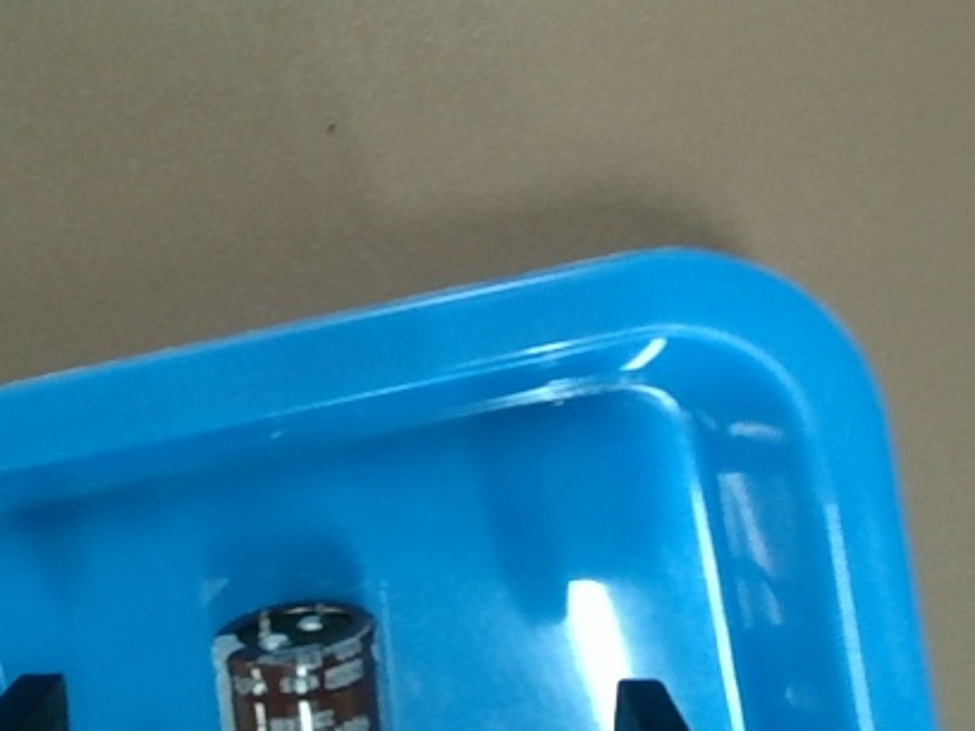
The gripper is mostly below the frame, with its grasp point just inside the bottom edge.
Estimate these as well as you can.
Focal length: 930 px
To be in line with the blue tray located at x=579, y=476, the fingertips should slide 5 cm to the right.
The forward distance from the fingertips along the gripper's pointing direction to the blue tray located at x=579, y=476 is 2 cm.
